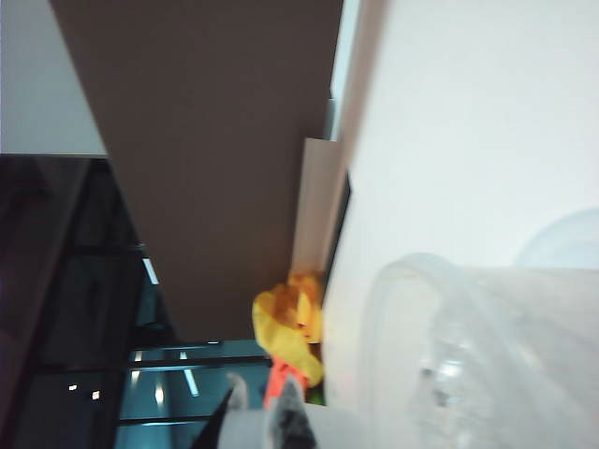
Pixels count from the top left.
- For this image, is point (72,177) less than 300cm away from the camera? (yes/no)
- No.
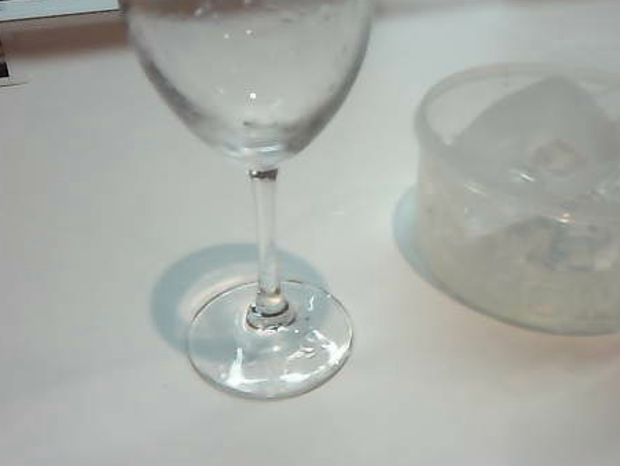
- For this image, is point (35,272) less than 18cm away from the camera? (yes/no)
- No.
